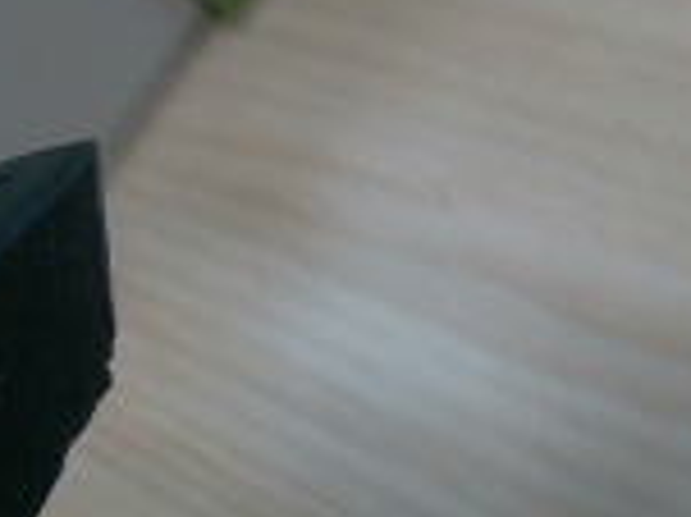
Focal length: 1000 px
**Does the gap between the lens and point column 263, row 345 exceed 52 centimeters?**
no

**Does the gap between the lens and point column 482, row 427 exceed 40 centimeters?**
no

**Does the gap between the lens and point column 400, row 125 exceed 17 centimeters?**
yes

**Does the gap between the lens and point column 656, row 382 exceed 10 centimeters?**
yes

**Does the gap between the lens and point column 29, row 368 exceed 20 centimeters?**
no

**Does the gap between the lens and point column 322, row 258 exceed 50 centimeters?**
no

